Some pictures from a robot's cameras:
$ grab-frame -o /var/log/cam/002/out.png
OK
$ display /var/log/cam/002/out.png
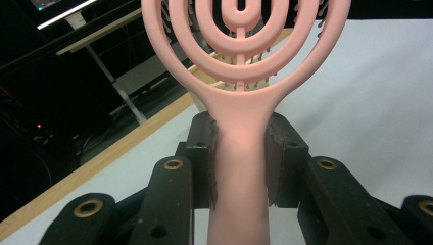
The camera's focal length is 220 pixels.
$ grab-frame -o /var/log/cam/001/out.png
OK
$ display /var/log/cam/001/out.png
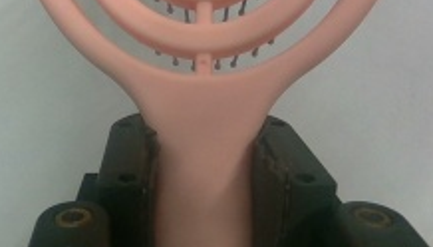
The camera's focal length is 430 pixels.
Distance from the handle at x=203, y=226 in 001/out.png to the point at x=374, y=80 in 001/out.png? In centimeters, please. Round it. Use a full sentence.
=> The point at x=374, y=80 in 001/out.png and the handle at x=203, y=226 in 001/out.png sit about 12 cm from each other.
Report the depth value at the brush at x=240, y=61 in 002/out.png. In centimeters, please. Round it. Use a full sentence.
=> Along the camera's viewing axis, the brush at x=240, y=61 in 002/out.png is 9 cm out.
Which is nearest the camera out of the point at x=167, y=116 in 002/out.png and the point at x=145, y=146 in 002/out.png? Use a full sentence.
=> Looking at the point at x=167, y=116 in 002/out.png and the point at x=145, y=146 in 002/out.png, what sits nearer the lens is the point at x=145, y=146 in 002/out.png.
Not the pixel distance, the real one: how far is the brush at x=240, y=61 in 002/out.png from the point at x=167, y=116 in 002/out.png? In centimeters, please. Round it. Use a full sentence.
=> A string stretched from the brush at x=240, y=61 in 002/out.png to the point at x=167, y=116 in 002/out.png would measure 41 cm.
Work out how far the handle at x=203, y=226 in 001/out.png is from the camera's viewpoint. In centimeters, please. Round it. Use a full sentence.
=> The distance between the lens and the handle at x=203, y=226 in 001/out.png is 9 cm.
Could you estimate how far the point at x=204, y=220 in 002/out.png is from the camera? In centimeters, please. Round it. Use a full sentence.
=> Along the camera's viewing axis, the point at x=204, y=220 in 002/out.png is 25 cm out.
